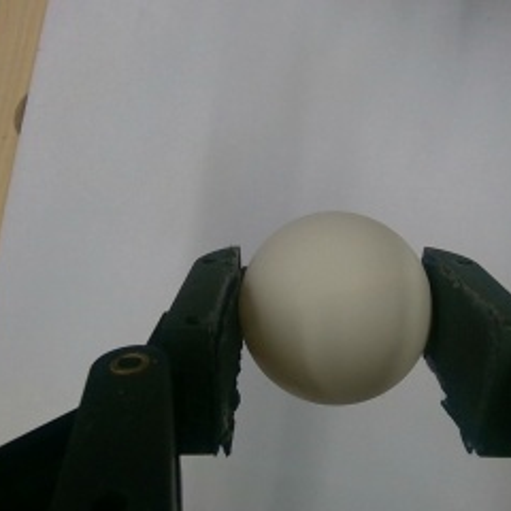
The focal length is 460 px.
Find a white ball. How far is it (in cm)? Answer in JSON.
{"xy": [333, 303], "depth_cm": 7.7}
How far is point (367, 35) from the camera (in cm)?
33.1
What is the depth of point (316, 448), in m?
0.29
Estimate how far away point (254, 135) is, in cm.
34.5
